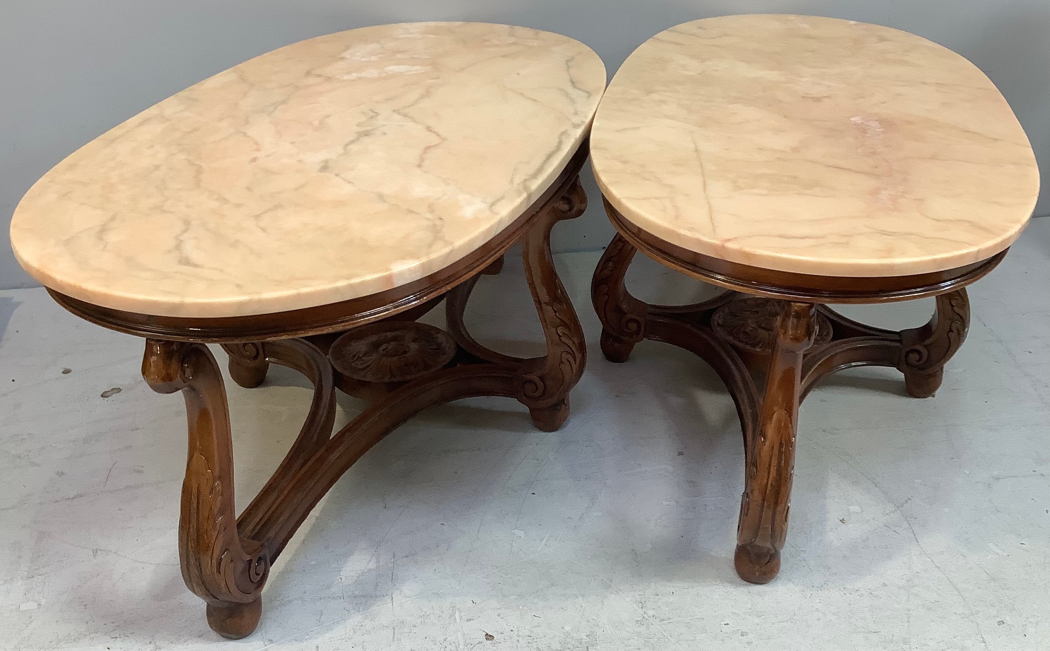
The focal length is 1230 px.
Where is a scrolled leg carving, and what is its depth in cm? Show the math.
Location: (209, 490)
Edges: (179, 343), (238, 637)
Size in pixels = √((238 - 179)² + (637 - 343)²) = 300 px
True size ≈ 32.7 cm
Depth = focal length · true size / size in pixels = 1230 · 32.7 / 300 = 134.1 cm
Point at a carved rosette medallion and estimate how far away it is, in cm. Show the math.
Location: (392, 351)
Edges: (329, 356), (455, 346)
Size in pixels = √((455 - 329)² + (356 - 346)²) = 126 px
True size ≈ 18.3 cm
Depth = focal length · true size / size in pixels = 1230 · 18.3 / 126 = 178.6 cm
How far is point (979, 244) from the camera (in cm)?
120.3
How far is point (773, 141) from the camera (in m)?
1.41
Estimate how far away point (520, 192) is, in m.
1.31
